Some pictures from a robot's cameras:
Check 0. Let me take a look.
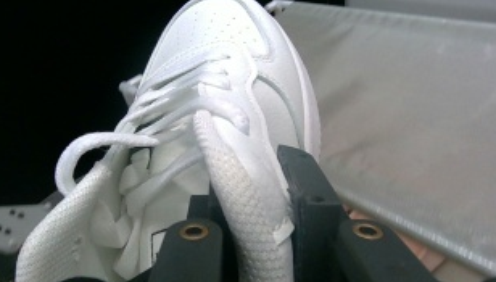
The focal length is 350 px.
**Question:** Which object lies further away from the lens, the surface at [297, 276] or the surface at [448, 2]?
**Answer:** The surface at [448, 2].

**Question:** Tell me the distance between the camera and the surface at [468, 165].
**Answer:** 23.6 cm.

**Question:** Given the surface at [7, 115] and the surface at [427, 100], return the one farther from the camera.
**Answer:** The surface at [7, 115].

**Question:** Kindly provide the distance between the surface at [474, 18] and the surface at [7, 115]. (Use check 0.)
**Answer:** 169.9 cm.

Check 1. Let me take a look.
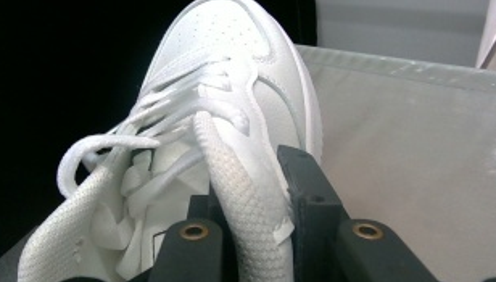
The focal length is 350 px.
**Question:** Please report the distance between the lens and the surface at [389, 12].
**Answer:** 161.9 cm.

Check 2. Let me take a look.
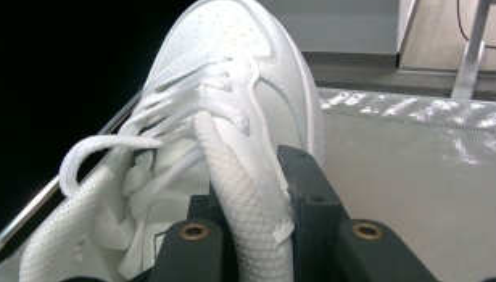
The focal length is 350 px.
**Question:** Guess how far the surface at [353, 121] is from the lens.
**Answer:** 28.8 cm.

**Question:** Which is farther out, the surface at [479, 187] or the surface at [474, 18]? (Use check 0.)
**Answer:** The surface at [474, 18].

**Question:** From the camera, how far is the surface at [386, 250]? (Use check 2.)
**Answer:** 6.5 cm.

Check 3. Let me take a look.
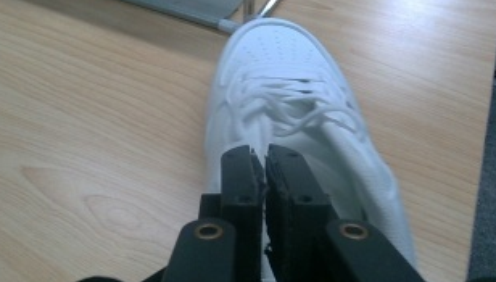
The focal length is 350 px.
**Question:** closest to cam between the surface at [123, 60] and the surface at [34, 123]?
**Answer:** The surface at [34, 123].

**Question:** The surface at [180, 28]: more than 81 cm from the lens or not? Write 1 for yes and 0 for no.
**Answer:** 0

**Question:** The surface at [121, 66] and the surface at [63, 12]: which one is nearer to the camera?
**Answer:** The surface at [121, 66].

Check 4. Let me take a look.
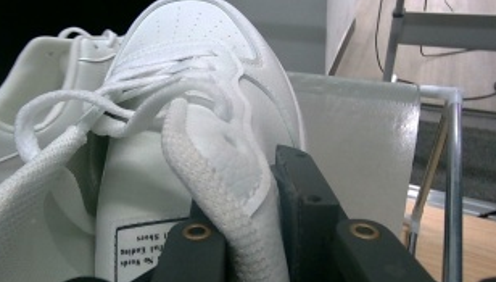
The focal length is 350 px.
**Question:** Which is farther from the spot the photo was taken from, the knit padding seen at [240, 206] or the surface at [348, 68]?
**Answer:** The surface at [348, 68].

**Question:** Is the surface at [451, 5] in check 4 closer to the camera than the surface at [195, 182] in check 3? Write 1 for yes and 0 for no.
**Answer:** 0

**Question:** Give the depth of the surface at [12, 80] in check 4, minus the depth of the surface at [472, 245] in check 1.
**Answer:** 4.1 cm.

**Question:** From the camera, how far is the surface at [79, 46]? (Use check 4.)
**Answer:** 23.5 cm.

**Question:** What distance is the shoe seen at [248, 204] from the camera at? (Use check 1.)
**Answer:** 7.8 cm.

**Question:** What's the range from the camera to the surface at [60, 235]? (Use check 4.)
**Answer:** 9.7 cm.

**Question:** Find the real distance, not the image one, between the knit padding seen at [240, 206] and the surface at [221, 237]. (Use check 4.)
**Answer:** 0.9 cm.

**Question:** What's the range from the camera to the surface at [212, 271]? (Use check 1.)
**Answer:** 6.0 cm.

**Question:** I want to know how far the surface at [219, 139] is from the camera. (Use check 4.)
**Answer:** 9.0 cm.

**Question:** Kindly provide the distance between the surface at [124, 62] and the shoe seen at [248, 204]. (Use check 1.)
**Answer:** 94.2 cm.

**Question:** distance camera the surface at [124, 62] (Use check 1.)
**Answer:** 93.0 cm.

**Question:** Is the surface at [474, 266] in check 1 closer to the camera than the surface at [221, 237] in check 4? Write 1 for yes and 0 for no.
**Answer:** 0

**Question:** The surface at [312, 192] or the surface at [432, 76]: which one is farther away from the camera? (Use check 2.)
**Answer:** The surface at [432, 76].

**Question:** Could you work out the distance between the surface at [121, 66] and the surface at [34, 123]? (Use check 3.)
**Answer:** 8.7 cm.

